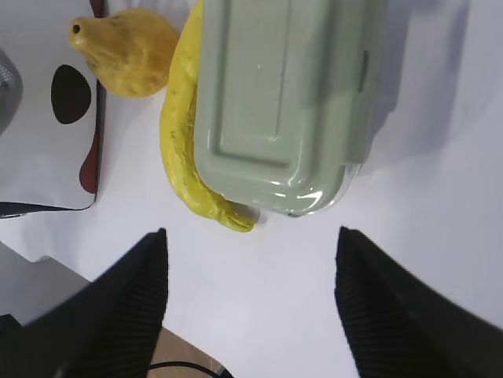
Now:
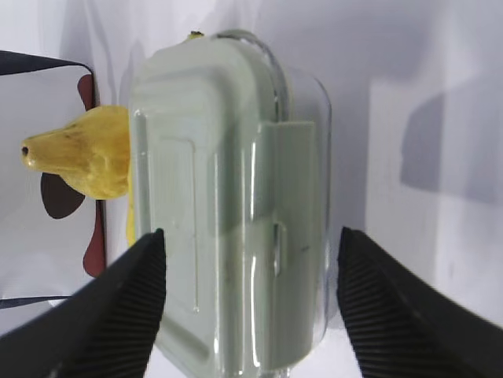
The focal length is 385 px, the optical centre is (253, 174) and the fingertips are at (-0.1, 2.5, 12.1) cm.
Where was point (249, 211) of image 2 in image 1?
[346, 40]
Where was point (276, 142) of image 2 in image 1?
out of view
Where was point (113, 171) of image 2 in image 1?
[148, 65]
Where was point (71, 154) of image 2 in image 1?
[116, 41]
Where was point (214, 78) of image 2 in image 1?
out of view
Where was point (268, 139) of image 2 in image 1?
out of view
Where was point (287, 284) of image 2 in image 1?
[366, 100]
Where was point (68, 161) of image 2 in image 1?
[113, 46]
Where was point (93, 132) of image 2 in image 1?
[136, 25]
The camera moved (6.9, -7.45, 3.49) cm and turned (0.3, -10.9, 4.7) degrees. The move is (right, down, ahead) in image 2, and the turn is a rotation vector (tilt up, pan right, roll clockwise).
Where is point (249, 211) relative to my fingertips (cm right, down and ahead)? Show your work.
In image 1: (346, 40)
Lens distortion: small
With the camera's turn undone = (346, 40) rotated by (-0.3, 10.9, -4.7) degrees = (416, 23)
Parallax in y = 23 − 211 = -188 px
Pixels from centre = 23 − 174 = -151 px
Depth = (focal length × move down − pixels from centre × move ahead) / parallax = (385 × (-7.45) − (-151) × 3.49) / (-188) = (-2868.25 − (-526.99)) / (-188) = -2341.26 / (-188) = 12.5 cm
Right of the camera = (x − centre x) × depth / focal length = (249 − 253) × 12.5 / 385 = -0.1 cm
Down from the camera = (y − centre y) × depth / focal length = (211 − 174) × 12.5 / 385 = 1.2 cm
Offset = (right, down, depth) − fingertips = (-0.1, 1.2, 12.5) − (-0.1, 2.5, 12.1) = (0.0, -1.3, 0.4) cm
Between the fingers? maybe
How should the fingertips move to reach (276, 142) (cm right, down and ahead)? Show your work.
In image 1: out of view, so can't triangulate
Depth by eye ≈ 12.0 cm
Right of the camera = (x − centre x) × depth / focal length = (276 − 253) × 12.0 / 385 = 0.7 cm
Down from the camera = (y − centre y) × depth / focal length = (142 − 174) × 12.0 / 385 = -1.0 cm
Offset = (right, down, depth) − fingertips = (0.7, -1.0, 12.0) − (-0.1, 2.5, 12.1) = (0.8, -3.5, -0.1) cm
Between the fingers? no
